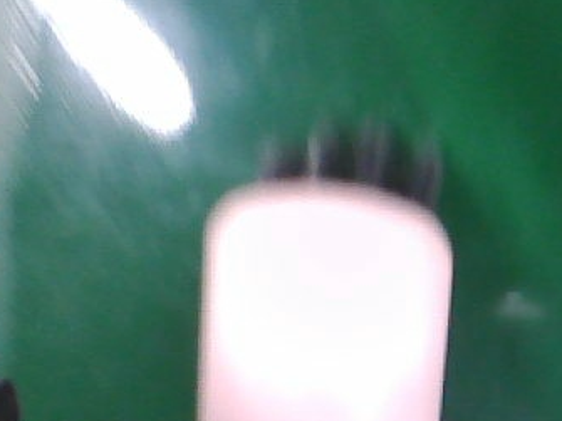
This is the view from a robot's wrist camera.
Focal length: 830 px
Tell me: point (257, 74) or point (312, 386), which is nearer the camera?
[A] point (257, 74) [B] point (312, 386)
B
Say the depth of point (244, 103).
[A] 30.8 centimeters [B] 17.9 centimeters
B
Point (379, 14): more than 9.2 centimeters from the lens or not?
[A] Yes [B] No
A
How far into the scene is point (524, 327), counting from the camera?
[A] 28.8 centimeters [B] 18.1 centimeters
B
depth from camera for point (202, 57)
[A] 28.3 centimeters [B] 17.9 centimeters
B
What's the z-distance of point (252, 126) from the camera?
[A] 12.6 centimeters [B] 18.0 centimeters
B
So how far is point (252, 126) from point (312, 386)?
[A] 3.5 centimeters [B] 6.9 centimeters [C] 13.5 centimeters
B
